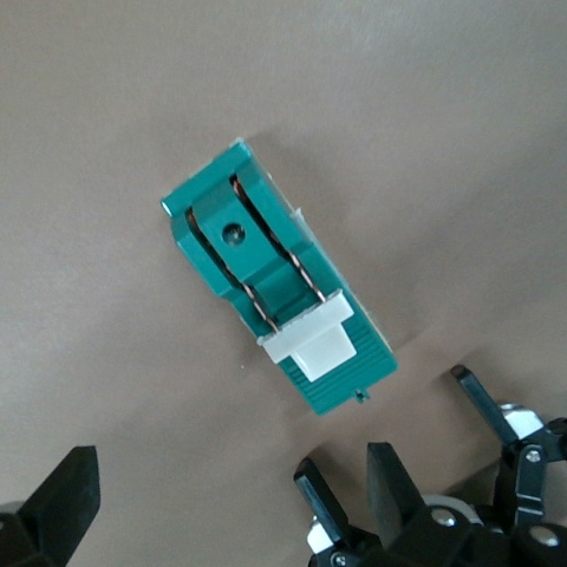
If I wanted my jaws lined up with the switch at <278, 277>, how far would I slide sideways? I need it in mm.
It's 17 mm right.
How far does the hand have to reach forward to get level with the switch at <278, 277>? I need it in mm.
28 mm in the pointing direction.
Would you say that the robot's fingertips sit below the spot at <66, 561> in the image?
No.
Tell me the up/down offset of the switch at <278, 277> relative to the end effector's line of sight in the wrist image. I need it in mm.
60 mm up in the wrist view.
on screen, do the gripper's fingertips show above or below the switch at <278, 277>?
The gripper's fingertips appear below the switch at <278, 277> in the picture.
